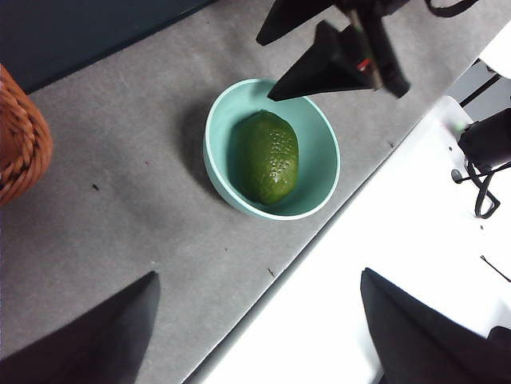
### To blur out the part of the basket near [25, 144] for privacy, which half of the image should I blur, right or left?
Options: left | right
left

### The basket near [25, 144] would fall on which page of a book spread, left or right, if the image is printed mirrored?
Options: right | left
right

